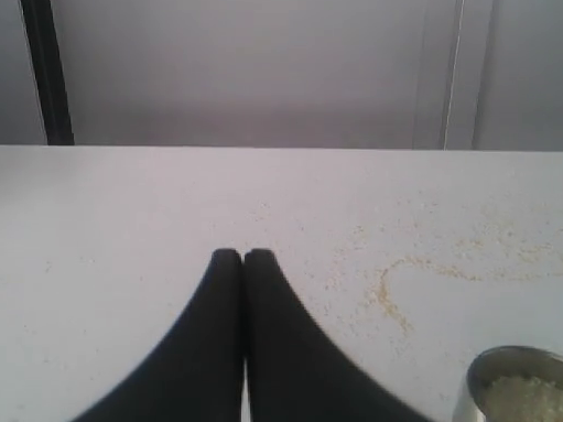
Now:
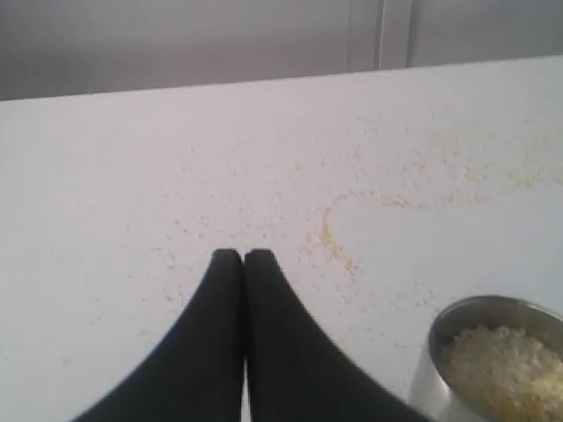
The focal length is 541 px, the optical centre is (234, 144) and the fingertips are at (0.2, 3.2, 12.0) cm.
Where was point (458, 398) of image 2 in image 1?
out of view
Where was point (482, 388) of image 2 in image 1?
out of view
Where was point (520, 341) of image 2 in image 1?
[550, 390]
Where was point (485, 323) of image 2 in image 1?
[520, 373]
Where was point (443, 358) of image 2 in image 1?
[480, 398]
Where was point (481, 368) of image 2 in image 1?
[512, 407]
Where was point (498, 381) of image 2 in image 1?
[526, 419]
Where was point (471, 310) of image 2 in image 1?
[506, 359]
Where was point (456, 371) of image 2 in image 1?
[490, 409]
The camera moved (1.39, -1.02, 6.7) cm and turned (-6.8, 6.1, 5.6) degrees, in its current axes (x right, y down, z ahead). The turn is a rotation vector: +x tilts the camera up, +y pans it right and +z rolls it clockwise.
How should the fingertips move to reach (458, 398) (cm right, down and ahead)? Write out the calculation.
Match in image 1: out of view, so can't triangulate
Estimated depth ≈ 20.8 cm
Right of the camera ≈ 8.5 cm
Down from the camera ≈ 9.6 cm
Offset = (right, down, depth) - fingertips = (8.5, 9.6, 20.8) - (0.2, 3.2, 12.0) = (8.3, 6.4, 8.8) cm
Between the fingers? no
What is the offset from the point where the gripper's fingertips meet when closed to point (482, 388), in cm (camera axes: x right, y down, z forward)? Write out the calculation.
Match in image 1: out of view, so can't triangulate
Estimated depth ≈ 22.8 cm
Right of the camera ≈ 10.3 cm
Down from the camera ≈ 10.1 cm
Offset = (right, down, depth) - fingertips = (10.3, 10.1, 22.8) - (0.2, 3.2, 12.0) = (10.1, 6.9, 10.8) cm
Between the fingers? no
